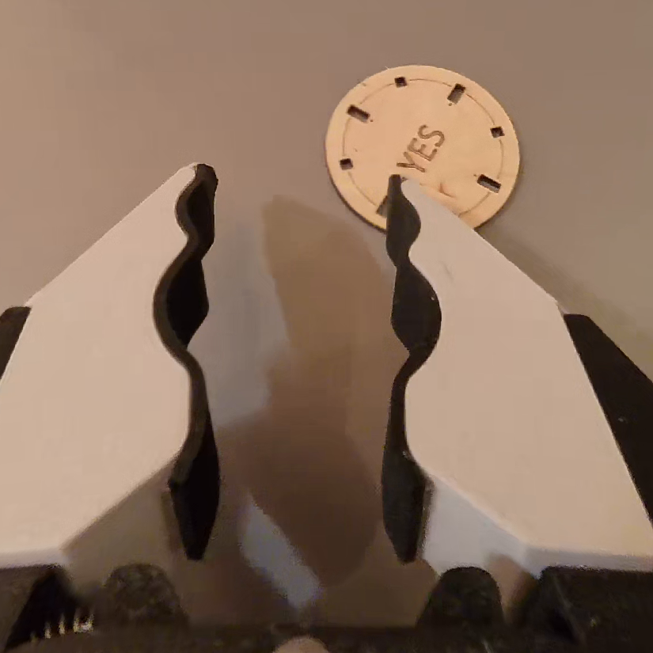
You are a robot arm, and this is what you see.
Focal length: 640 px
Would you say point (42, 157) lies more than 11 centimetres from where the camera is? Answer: yes
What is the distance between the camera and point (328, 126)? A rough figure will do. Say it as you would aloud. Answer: seventeen centimetres
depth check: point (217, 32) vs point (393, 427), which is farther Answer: point (217, 32)
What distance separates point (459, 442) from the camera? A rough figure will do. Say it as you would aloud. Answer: eight centimetres
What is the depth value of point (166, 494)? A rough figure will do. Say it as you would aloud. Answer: seven centimetres
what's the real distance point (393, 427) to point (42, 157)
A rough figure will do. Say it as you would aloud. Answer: fourteen centimetres
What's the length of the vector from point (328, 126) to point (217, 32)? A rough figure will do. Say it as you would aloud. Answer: five centimetres
